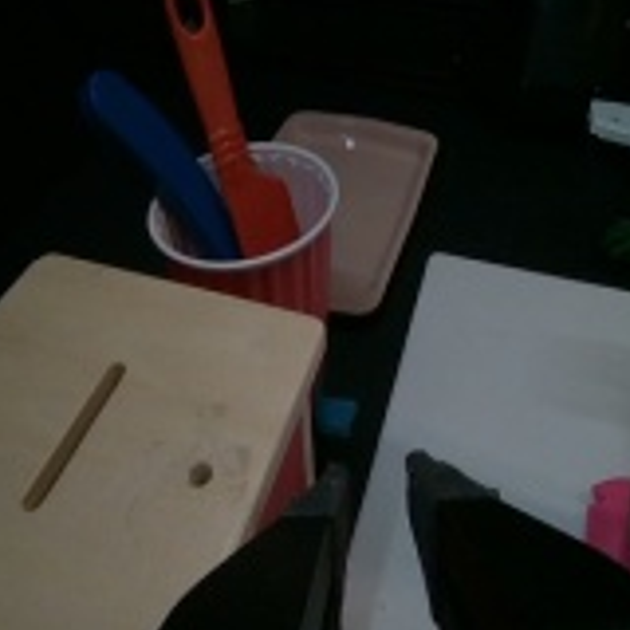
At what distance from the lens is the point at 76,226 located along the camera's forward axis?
0.526 meters

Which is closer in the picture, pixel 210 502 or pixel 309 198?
pixel 210 502

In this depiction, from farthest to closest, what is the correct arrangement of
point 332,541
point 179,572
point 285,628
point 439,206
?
point 439,206
point 179,572
point 332,541
point 285,628

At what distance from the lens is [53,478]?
221 mm

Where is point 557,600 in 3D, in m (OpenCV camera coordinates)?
(0.032, 0.028, 0.077)

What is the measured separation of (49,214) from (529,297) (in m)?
0.395

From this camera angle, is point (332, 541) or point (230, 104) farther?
point (230, 104)

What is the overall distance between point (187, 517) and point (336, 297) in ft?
0.820

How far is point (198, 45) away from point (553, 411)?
0.831 ft

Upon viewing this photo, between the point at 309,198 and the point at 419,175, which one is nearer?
the point at 309,198

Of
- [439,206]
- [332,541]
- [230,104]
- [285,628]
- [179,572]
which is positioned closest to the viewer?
[285,628]

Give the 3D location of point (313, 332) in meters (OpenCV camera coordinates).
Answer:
(-0.001, 0.006, 0.259)

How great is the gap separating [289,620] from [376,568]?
0.778ft

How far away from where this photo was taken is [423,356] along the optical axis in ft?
1.307

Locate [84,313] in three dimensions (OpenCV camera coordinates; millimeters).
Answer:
(-100, 0, 277)

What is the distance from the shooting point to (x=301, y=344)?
0.254m

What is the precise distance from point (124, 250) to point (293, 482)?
295 millimetres

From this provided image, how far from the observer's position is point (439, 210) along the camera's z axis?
0.503 metres

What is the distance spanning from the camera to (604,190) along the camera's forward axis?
0.503 m

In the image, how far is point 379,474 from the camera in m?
0.342

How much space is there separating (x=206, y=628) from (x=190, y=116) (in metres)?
0.597

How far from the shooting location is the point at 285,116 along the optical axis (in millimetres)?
624

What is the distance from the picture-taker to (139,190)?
1.813ft
